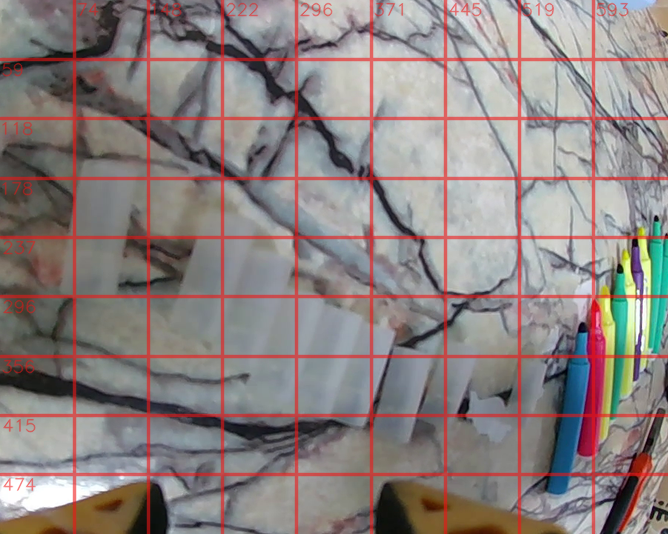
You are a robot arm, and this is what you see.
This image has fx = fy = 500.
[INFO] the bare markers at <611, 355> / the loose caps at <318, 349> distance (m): 0.244
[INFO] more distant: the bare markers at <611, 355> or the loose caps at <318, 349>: bare markers
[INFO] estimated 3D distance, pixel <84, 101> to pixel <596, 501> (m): 0.482
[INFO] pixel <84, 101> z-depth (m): 0.118
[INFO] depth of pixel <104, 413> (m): 0.126
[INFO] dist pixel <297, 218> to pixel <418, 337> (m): 0.074
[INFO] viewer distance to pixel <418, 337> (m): 0.197
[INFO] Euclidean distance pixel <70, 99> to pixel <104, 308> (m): 0.059
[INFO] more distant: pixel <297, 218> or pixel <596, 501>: pixel <596, 501>
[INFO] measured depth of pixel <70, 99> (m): 0.115
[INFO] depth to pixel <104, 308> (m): 0.126
